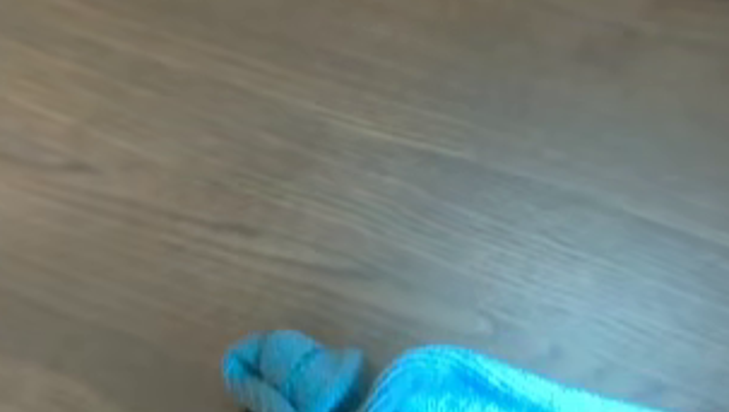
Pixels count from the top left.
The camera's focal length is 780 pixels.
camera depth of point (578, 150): 49.0 centimeters.
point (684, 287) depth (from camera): 47.4 centimeters.
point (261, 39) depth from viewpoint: 49.6 centimeters.
